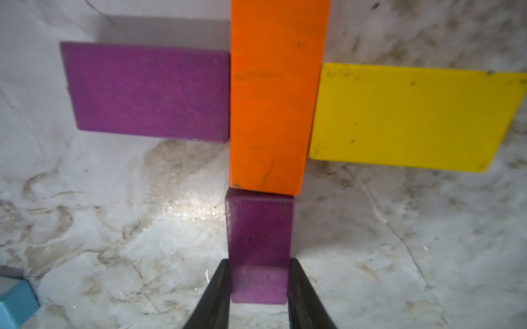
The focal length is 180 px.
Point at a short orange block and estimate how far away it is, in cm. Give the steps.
Location: (277, 29)
Edges: (230, 96), (315, 97)
Apparent size = √((315 − 230)² + (97 − 96)²) = 85 px
Actual size ≈ 2.8 cm
Distance = focal length × actual size / apparent size = 180 × 2.8 / 85 = 5.9 cm
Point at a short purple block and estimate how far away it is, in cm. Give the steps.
Location: (156, 91)
Edges: (68, 86), (228, 97)
Apparent size = √((228 − 68)² + (97 − 86)²) = 160 px
Actual size ≈ 5.8 cm
Distance = focal length × actual size / apparent size = 180 × 5.8 / 160 = 6.5 cm
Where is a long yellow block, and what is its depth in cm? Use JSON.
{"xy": [427, 118], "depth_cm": 5.9}
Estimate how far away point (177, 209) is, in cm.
9.7
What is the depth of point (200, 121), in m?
0.065
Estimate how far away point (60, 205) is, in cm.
10.4
